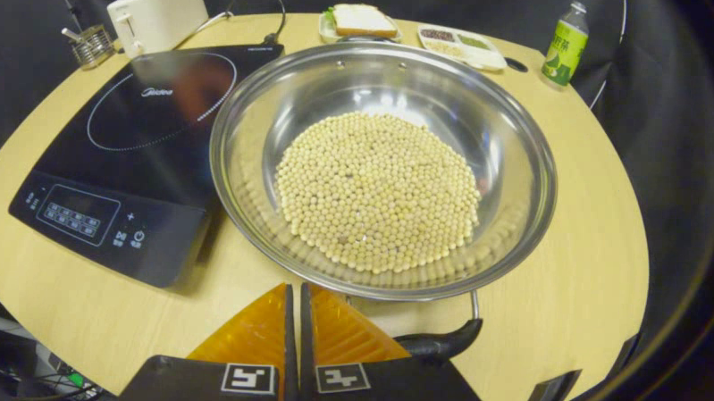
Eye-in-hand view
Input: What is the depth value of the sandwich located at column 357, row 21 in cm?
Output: 43 cm
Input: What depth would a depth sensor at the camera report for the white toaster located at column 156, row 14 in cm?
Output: 31 cm
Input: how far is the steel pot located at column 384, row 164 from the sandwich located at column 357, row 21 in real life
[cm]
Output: 36 cm
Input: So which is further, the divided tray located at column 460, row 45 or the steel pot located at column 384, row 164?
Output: the divided tray
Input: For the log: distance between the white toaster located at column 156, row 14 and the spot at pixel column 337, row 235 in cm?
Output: 52 cm
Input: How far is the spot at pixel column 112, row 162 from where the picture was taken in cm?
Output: 19 cm
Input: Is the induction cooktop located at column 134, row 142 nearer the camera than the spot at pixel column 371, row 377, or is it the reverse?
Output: the spot at pixel column 371, row 377
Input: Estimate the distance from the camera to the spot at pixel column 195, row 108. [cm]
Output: 24 cm
